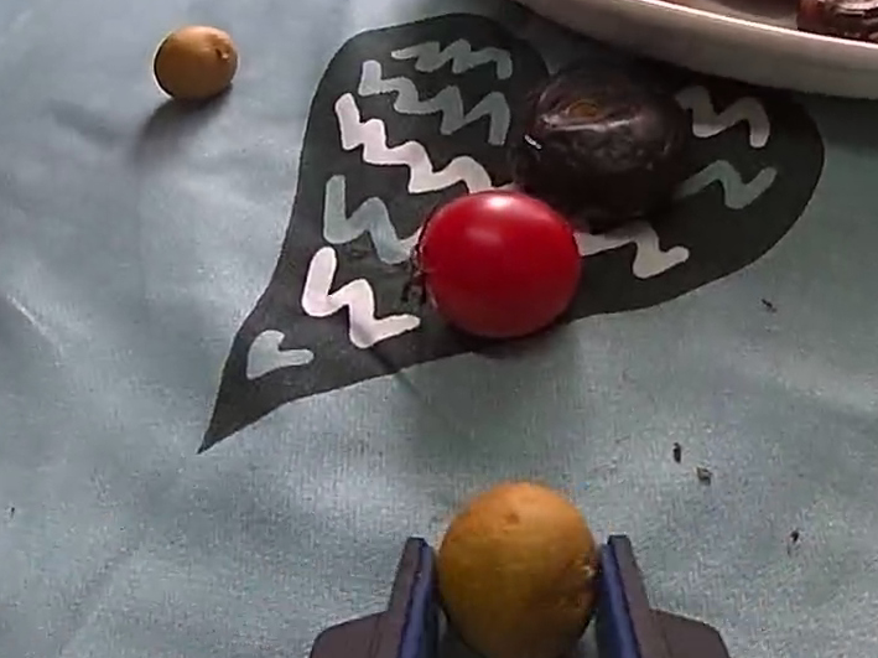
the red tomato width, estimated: 0.03 m
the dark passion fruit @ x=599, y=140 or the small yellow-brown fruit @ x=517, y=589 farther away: The dark passion fruit
